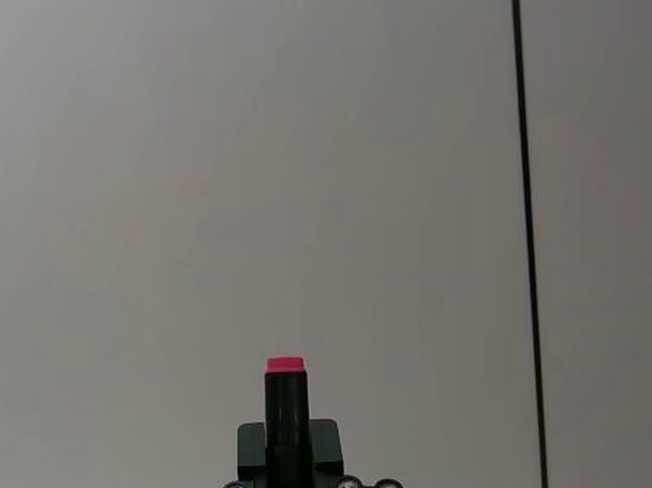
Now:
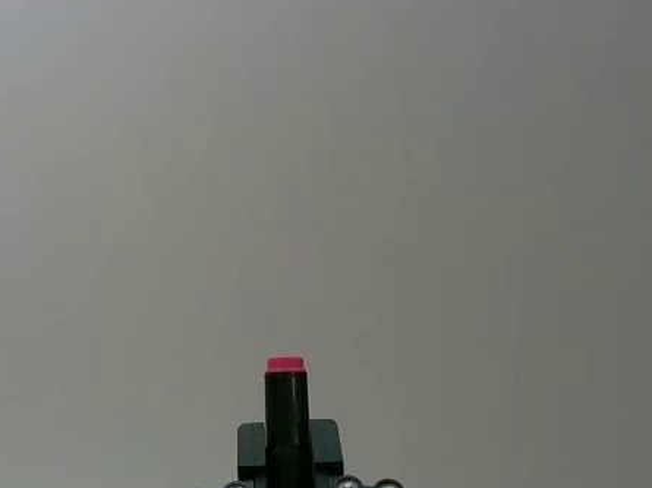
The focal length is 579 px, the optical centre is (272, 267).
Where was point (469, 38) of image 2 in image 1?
[347, 78]
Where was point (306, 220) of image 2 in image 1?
[220, 240]
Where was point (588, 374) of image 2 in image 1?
[465, 362]
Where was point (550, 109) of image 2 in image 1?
[418, 139]
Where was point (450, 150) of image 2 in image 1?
[338, 175]
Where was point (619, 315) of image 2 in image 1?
[486, 312]
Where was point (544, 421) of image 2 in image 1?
[433, 403]
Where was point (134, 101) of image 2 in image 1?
[55, 136]
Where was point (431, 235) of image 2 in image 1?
[328, 249]
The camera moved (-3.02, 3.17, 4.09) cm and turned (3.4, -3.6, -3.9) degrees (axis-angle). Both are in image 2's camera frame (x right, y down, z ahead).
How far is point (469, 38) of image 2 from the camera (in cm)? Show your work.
In image 1: (347, 78)
Lens distortion: small
Without the rotation = (347, 78) rotated by (-3.4, 3.6, 3.9) degrees = (394, 120)
Shift in y = 120 − 38 = 82 px
Pixels from centre = 120 − 267 = -147 px
Depth = (focal length × move down − pixels from centre × move ahead) / shift = (579 × 3.17 − (-147) × 4.09) / 82 = (1835.43 − (-601.23)) / 82 = 2436.66 / 82 = 29.7 cm
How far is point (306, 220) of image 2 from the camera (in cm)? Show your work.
In image 1: (220, 240)
Lens distortion: small
Without the rotation = (220, 240) rotated by (-3.4, 3.6, 3.9) degrees = (257, 272)
Shift in y = 272 − 220 = 52 px
Pixels from centre = 272 − 267 = 5 px
Depth = (focal length × move down − pixels from centre × move ahead) / shift = (579 × 3.17 − 5 × 4.09) / 52 = (1835.43 − 20.45) / 52 = 1814.98 / 52 = 34.9 cm
